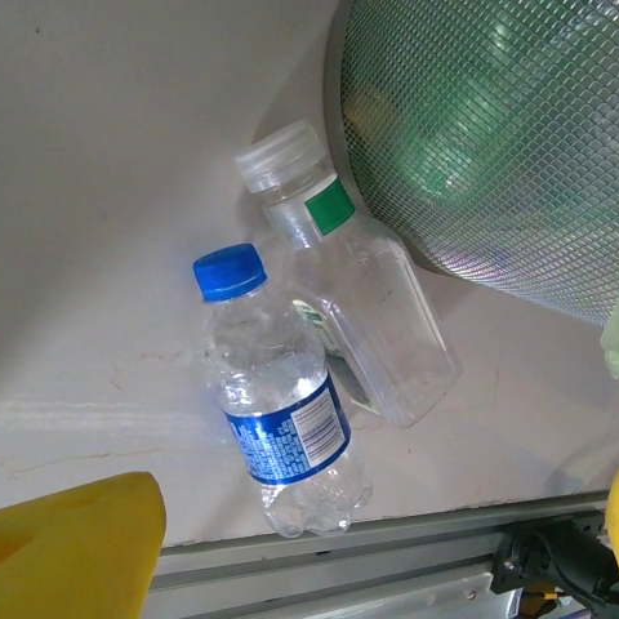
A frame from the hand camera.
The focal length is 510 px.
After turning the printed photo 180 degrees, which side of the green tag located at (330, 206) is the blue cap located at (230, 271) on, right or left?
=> right
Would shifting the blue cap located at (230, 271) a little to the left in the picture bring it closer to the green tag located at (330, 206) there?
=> no
